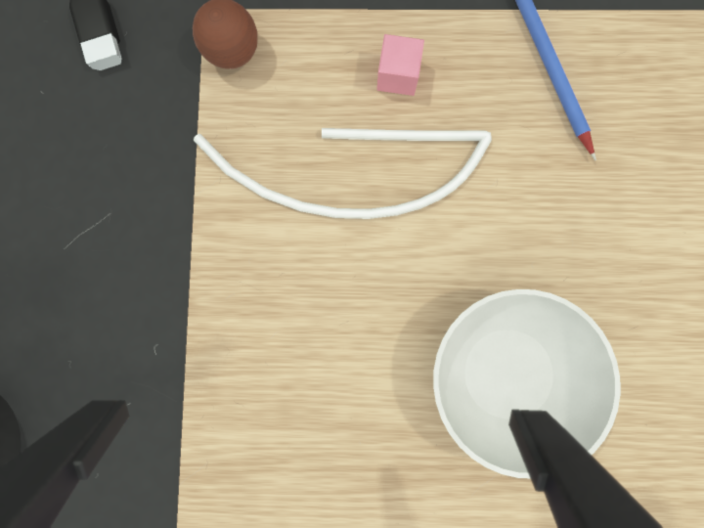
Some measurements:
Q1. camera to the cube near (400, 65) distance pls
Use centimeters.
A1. 29.4 centimeters.

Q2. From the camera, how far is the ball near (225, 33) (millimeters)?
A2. 285 millimeters.

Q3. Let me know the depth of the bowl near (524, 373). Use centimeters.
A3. 29.5 centimeters.

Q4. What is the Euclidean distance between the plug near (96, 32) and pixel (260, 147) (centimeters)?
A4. 14.1 centimeters.

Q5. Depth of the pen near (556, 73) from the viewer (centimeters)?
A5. 31.0 centimeters.

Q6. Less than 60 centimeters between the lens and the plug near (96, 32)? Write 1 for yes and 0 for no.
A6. 1

